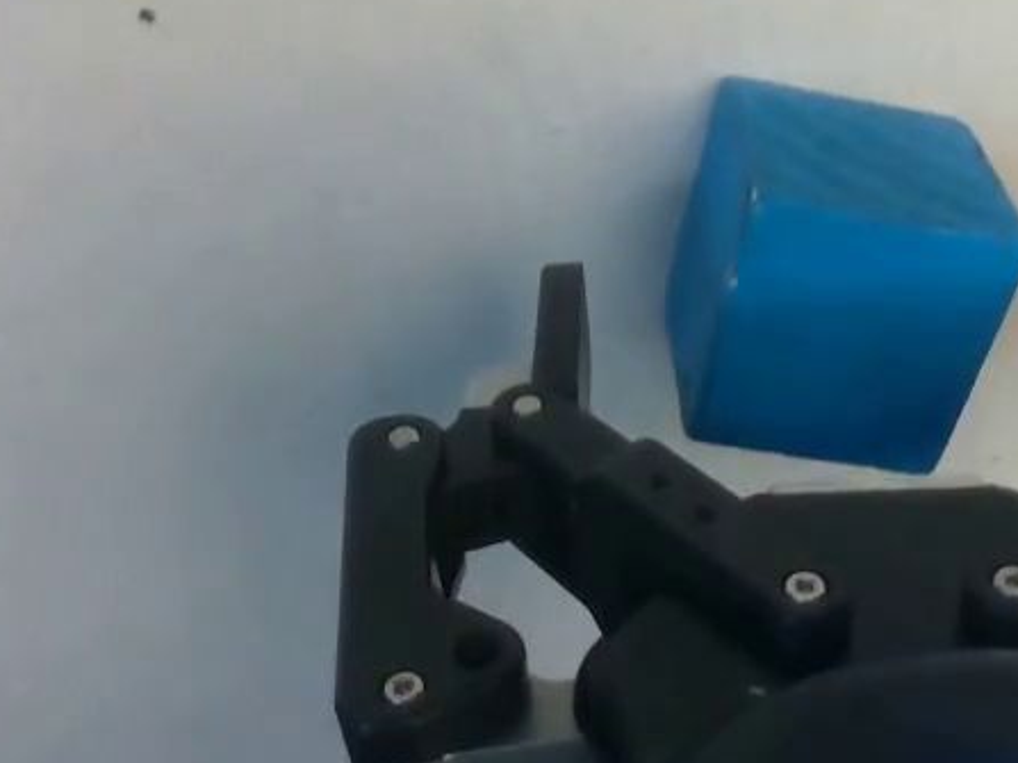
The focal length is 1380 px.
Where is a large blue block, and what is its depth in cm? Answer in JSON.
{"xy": [852, 258], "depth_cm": 22.8}
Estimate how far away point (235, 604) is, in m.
0.336
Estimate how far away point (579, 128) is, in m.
0.265
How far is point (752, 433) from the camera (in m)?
0.250
